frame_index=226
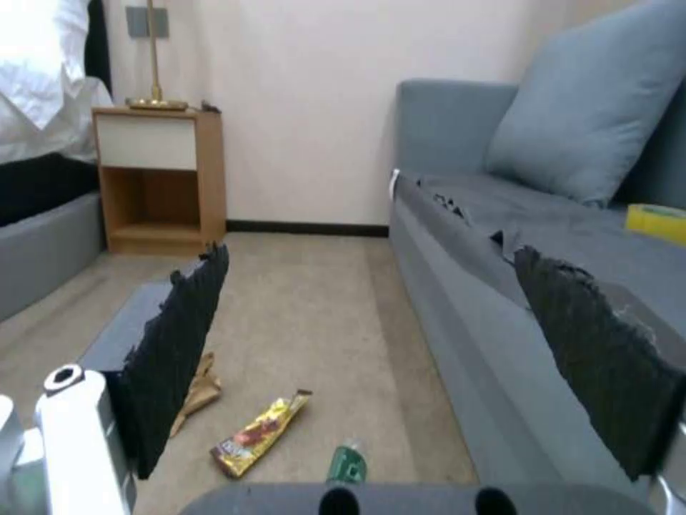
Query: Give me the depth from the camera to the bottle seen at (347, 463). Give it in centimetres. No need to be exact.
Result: Around 57 cm
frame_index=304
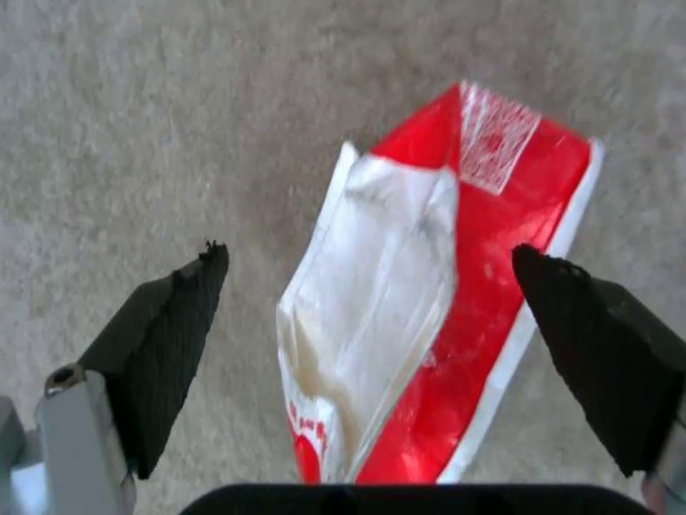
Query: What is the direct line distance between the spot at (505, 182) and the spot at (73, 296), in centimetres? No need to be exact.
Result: Around 24 cm
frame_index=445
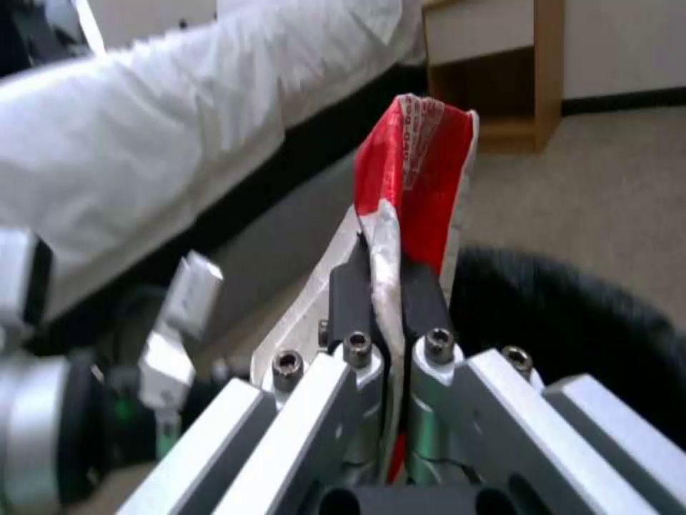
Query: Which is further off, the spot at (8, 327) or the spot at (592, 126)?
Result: The spot at (592, 126)
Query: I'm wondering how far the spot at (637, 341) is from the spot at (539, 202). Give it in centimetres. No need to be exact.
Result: Around 96 cm
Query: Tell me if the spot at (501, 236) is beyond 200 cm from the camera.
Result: No
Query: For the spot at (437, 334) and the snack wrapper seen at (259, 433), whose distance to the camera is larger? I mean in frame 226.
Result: The spot at (437, 334)
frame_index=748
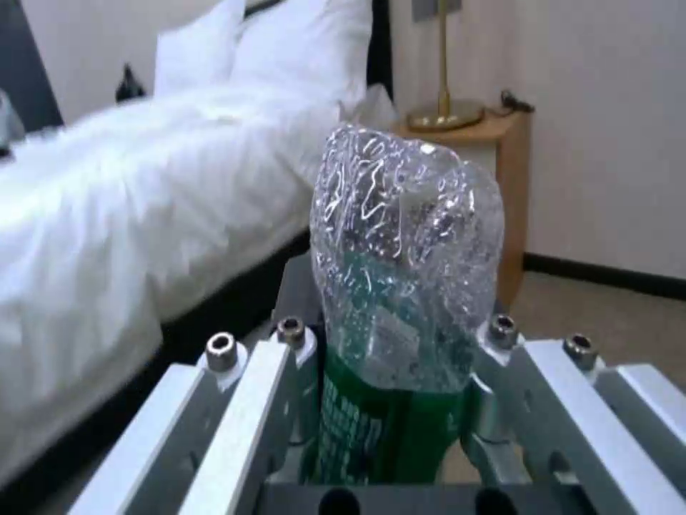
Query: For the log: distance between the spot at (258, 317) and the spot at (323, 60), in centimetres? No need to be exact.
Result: Around 70 cm
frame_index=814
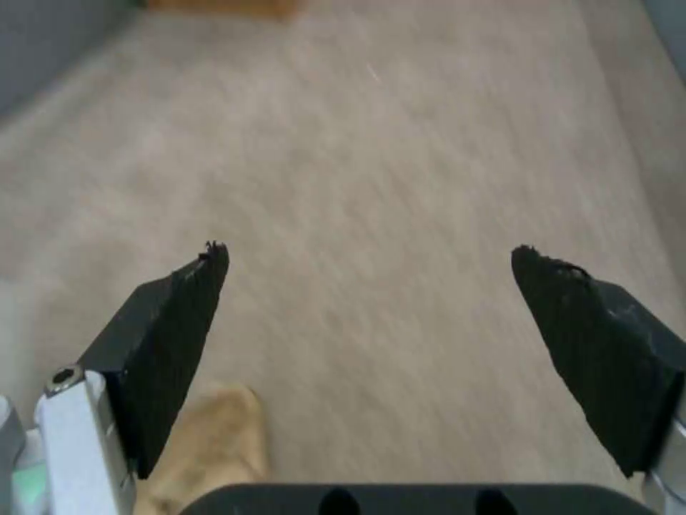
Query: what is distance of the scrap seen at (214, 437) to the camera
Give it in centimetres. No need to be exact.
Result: Around 30 cm
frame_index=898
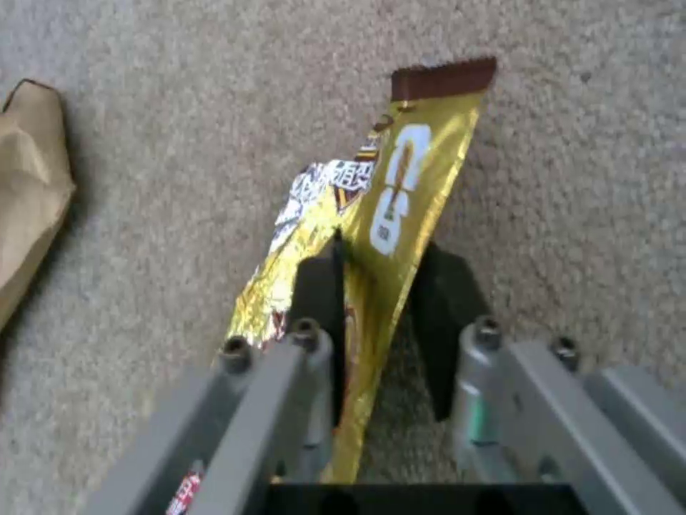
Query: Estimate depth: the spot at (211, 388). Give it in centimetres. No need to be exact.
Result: Around 7 cm
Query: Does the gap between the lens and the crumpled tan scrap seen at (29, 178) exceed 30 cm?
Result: No
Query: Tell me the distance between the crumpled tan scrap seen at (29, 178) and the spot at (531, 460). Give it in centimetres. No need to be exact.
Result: Around 23 cm
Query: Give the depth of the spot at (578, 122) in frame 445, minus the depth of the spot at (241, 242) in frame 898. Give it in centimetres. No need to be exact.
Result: 115 cm
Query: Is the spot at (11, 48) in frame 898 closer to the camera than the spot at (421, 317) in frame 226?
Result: Yes
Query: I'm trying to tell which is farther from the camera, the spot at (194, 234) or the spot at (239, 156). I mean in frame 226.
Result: The spot at (239, 156)
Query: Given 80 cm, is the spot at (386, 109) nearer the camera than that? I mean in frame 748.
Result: No
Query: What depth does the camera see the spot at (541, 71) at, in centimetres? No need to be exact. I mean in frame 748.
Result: Around 107 cm
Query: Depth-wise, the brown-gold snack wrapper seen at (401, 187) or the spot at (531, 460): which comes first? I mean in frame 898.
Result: The spot at (531, 460)
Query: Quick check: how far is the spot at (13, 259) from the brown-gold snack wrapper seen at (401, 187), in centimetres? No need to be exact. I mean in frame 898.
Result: Around 20 cm
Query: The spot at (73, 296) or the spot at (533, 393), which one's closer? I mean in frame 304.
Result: The spot at (533, 393)
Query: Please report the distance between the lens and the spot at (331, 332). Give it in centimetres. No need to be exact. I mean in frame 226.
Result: Around 102 cm
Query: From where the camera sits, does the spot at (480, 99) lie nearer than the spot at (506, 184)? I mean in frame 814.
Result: No
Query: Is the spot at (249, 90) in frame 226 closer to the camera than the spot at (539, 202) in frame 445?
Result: No
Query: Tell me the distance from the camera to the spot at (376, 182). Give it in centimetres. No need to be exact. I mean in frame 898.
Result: Around 11 cm
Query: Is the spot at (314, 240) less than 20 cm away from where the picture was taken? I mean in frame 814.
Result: No
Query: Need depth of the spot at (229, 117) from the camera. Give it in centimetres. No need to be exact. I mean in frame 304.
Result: Around 17 cm
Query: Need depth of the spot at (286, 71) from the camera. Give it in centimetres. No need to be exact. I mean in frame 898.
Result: Around 16 cm
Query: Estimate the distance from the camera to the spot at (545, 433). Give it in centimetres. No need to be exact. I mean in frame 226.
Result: Around 40 cm
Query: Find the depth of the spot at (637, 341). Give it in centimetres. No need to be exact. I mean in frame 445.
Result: Around 15 cm
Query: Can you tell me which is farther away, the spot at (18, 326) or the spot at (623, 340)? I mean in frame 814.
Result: The spot at (18, 326)
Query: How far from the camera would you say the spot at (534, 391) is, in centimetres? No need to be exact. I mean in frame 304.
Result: Around 18 cm
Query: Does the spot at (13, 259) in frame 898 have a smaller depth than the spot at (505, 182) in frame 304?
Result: No
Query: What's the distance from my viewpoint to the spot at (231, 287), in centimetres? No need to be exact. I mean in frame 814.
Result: Around 42 cm
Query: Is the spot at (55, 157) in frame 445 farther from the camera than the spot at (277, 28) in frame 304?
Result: Yes
